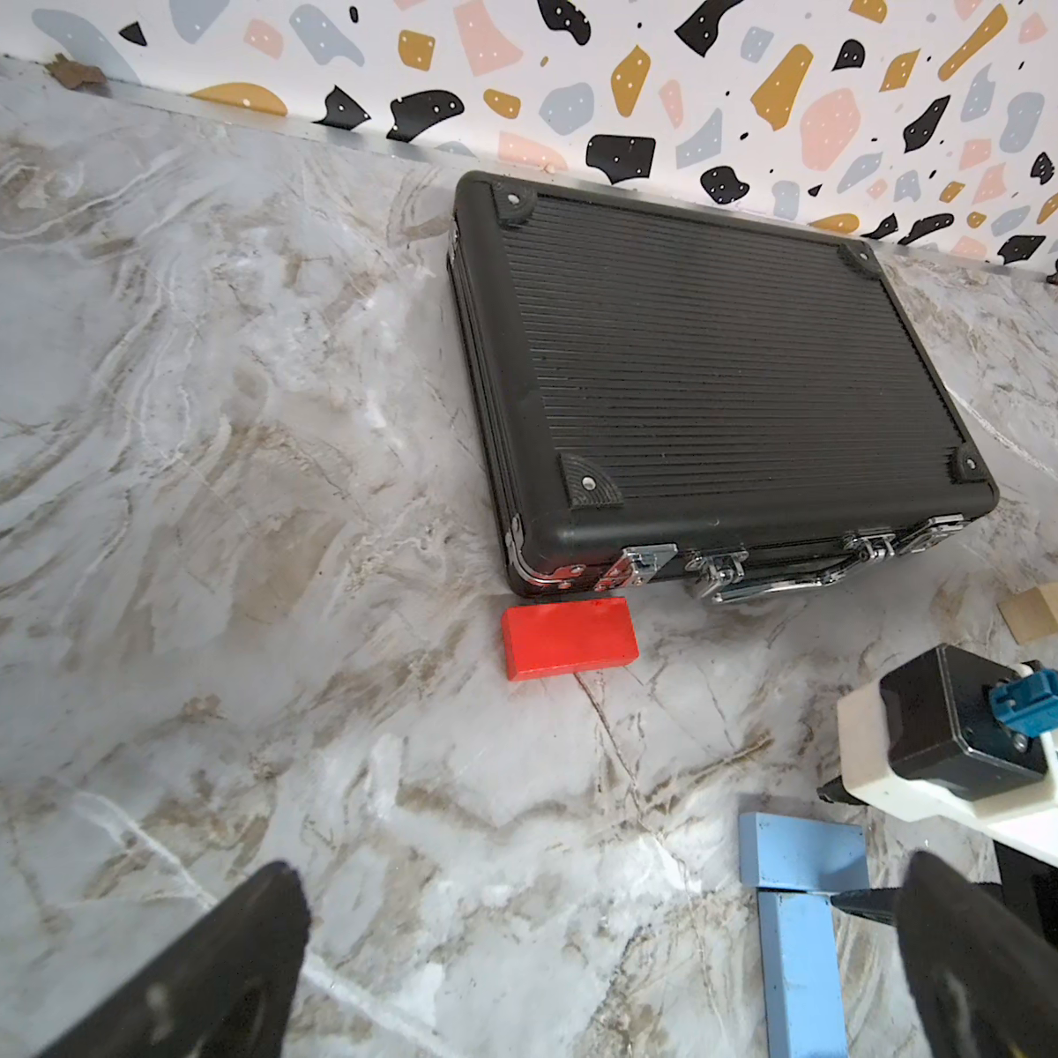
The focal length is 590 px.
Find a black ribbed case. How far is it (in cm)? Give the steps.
Position in the image: (709, 368)
Endpoints: (692, 210), (763, 596)
Apparent span = sqrt((763 - 692)^2 + (596 - 210)^2) = 392 px
Real span: about 21.8 cm
Depth = focal length * real span / apparent span = 590 * 21.8 / 392 = 32.8 cm
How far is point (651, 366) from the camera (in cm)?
29.3
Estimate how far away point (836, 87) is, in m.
0.459
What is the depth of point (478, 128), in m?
0.419
